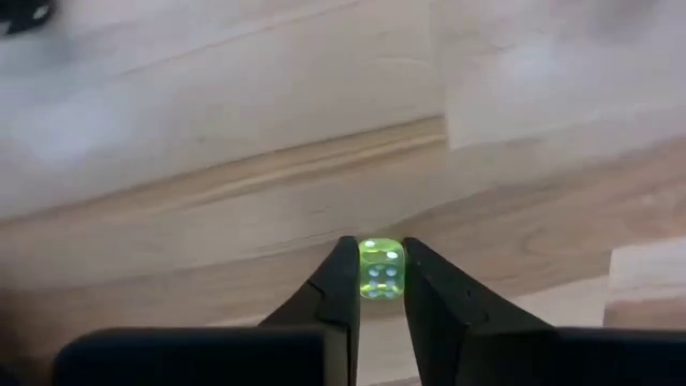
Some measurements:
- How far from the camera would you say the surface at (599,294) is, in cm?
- 11.8 centimeters
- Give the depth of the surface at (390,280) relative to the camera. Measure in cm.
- 10.3 centimeters
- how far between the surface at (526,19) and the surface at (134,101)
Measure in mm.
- 101 millimeters
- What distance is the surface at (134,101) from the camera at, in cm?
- 9.0 centimeters
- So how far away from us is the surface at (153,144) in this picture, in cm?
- 9.5 centimeters
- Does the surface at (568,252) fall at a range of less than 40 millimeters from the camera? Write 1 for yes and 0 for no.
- 0
